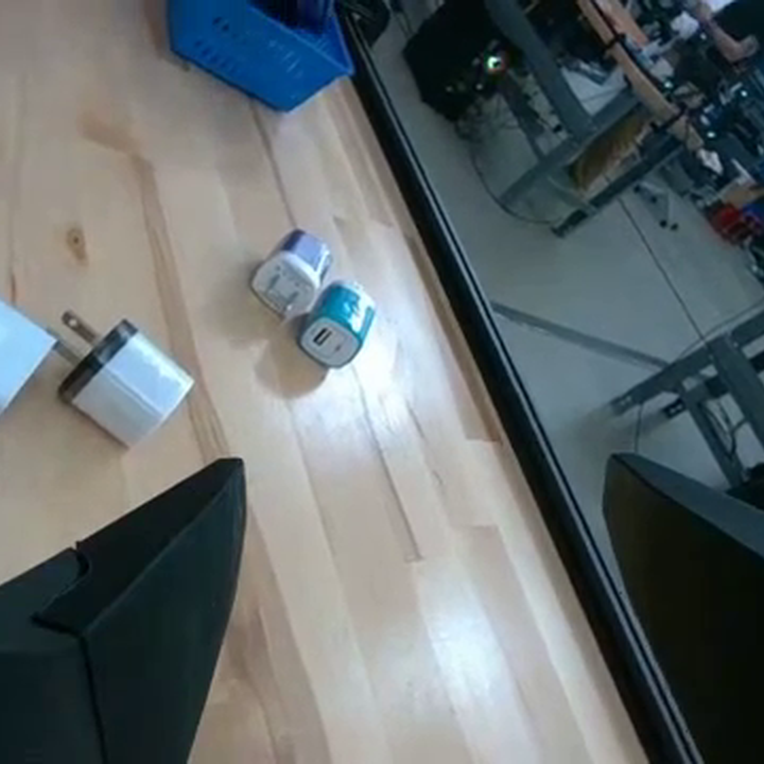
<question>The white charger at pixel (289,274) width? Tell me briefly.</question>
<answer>roughly 2.9 cm</answer>
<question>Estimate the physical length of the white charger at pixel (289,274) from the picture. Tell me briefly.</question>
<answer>About 4.4 cm, I think.</answer>
